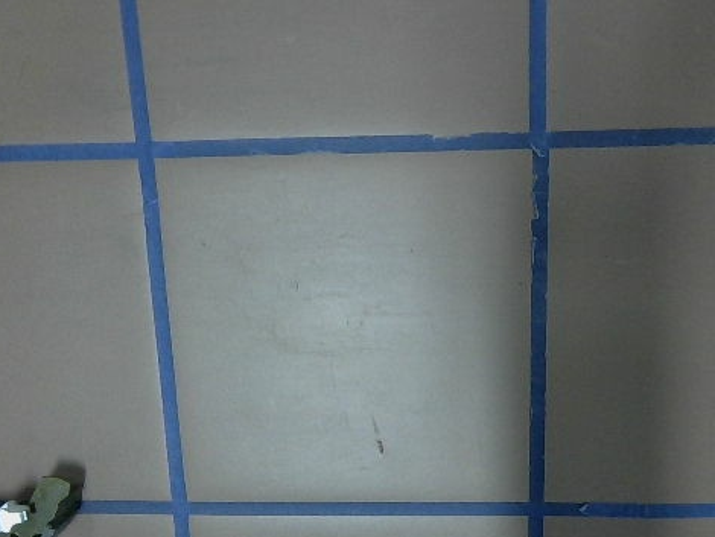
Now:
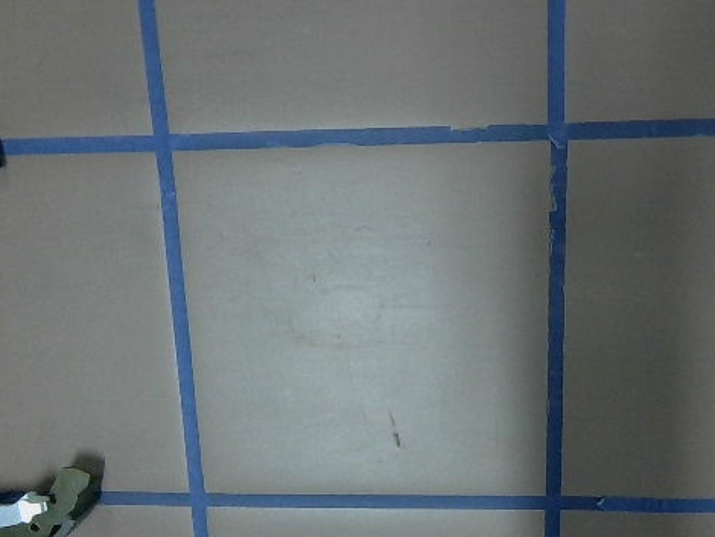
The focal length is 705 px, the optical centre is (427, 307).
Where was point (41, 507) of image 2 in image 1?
[21, 516]
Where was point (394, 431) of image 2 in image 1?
[378, 438]
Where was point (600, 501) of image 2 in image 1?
[583, 507]
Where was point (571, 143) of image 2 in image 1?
[553, 152]
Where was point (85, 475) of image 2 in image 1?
[66, 484]
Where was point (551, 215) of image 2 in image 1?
[533, 223]
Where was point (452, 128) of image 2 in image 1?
[435, 136]
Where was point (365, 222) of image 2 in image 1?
[349, 230]
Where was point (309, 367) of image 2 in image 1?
[292, 374]
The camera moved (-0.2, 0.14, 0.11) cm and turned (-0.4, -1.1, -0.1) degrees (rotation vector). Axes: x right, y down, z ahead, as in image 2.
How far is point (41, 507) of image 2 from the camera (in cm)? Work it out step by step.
Same point in image 1: (21, 516)
Lens distortion: small
With the camera's turn undone = (21, 516) rotated by (0.4, 1.1, 0.1) degrees = (39, 508)
Disparity in x = 39 − 41 = -2 px, too small to triangulate
Depth ≈ 45.9 cm
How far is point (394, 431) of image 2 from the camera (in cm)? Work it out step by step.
Same point in image 1: (378, 438)
Lens distortion: small
With the camera's turn undone = (378, 438) rotated by (0.4, 1.1, 0.1) degrees = (391, 433)
Disparity in x = 391 − 394 = -3 px, too small to triangulate
Depth ≈ 46.3 cm
